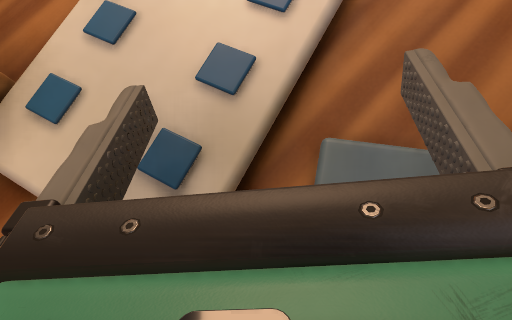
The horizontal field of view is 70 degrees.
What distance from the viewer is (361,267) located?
6.3cm

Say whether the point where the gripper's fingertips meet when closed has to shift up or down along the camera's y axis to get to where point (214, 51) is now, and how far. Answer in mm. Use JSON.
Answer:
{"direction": "up", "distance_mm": 29}

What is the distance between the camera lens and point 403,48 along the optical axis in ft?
0.661

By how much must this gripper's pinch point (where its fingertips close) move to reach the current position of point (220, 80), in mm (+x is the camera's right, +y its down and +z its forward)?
(-26, -11, 35)

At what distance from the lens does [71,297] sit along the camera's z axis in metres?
0.067

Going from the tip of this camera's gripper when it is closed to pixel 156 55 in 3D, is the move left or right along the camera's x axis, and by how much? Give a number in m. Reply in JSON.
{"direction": "left", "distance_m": 0.065}

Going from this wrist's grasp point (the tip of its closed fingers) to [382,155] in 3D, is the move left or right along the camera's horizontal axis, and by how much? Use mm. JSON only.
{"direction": "right", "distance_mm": 54}

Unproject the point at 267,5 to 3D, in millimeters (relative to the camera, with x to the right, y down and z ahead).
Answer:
(7, -88, 209)

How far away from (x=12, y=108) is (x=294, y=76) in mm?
168

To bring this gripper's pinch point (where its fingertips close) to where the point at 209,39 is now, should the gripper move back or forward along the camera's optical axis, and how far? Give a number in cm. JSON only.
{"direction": "forward", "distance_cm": 4.9}

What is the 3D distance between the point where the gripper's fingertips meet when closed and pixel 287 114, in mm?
40

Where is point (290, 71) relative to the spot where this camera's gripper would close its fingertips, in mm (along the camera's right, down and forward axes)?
(12, -16, 34)

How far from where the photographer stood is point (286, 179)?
0.188 meters

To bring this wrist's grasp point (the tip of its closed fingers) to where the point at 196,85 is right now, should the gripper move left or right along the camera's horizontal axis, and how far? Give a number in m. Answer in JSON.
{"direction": "left", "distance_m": 0.039}

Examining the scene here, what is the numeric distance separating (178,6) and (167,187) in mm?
115

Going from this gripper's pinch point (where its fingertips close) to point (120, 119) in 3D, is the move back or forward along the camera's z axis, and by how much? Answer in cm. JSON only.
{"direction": "back", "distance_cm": 1.9}

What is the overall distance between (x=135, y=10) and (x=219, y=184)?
5.09 inches

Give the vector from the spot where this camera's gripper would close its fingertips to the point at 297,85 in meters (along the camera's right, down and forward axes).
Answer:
(0.017, -0.010, 0.043)

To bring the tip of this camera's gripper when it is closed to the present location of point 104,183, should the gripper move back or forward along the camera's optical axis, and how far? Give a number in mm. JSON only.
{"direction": "back", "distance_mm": 37}

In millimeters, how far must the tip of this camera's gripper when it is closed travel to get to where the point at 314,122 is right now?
44
